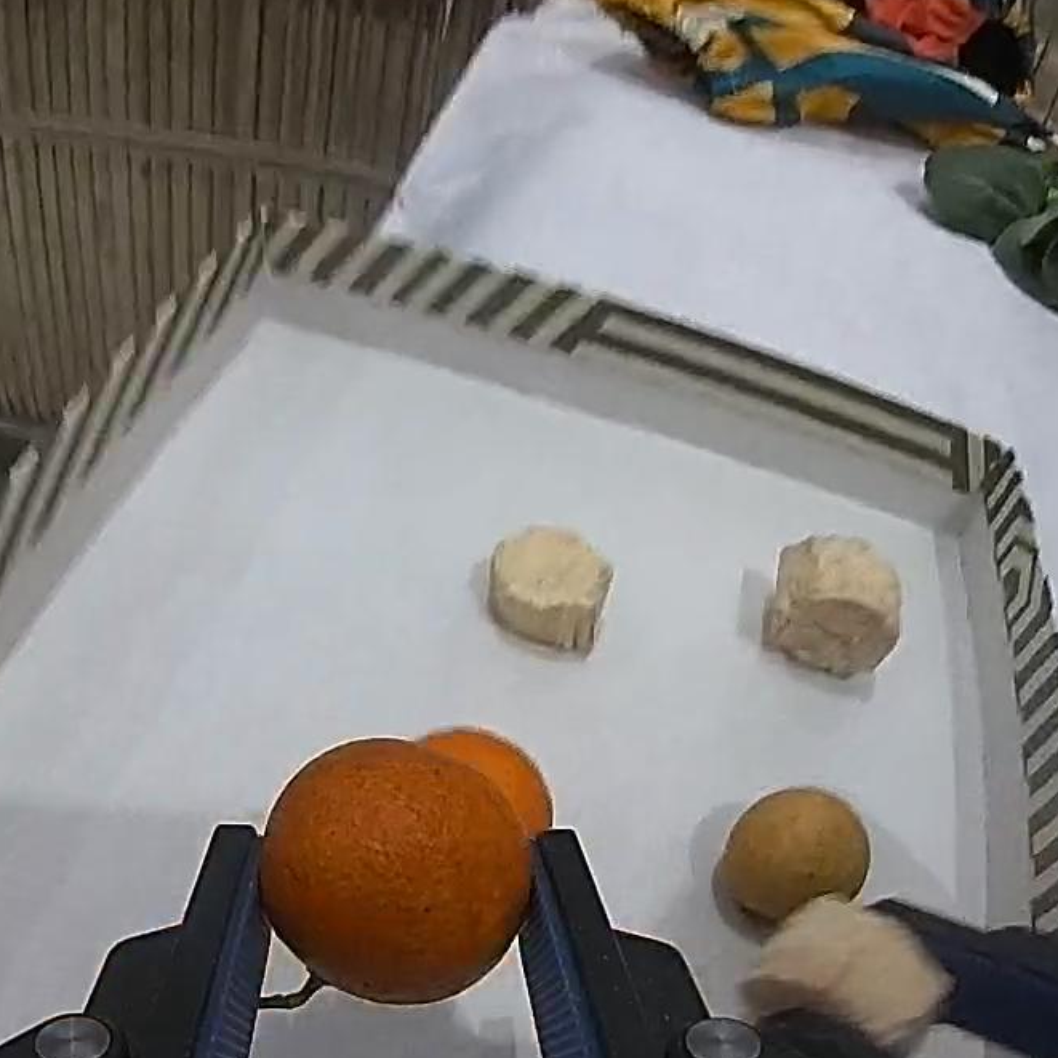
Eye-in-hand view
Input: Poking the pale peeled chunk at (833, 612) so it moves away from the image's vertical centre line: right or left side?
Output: Left.
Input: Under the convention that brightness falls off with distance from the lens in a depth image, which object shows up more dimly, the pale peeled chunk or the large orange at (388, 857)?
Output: The pale peeled chunk.
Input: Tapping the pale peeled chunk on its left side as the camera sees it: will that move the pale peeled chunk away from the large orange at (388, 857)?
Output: Yes.
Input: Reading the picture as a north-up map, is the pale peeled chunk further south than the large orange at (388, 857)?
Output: No.
